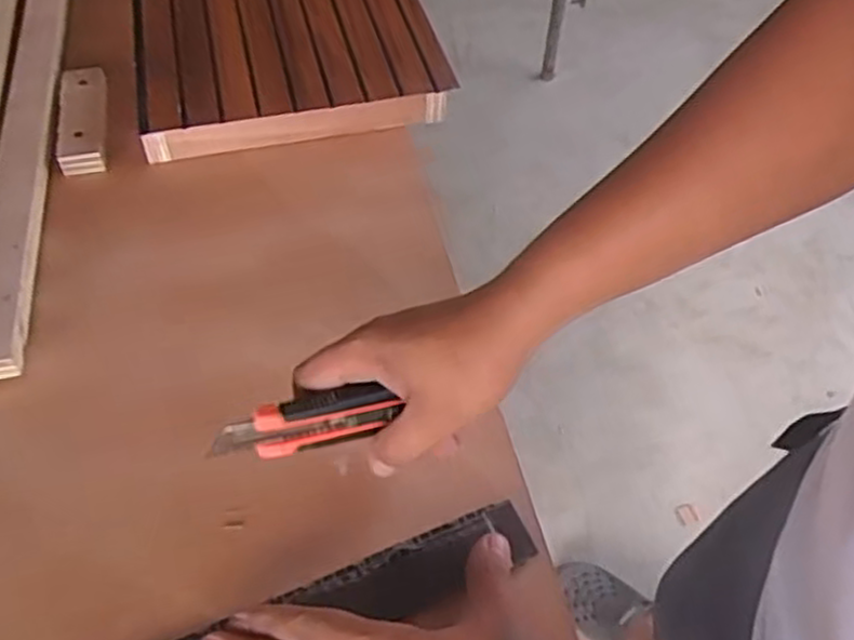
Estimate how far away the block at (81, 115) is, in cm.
67.9
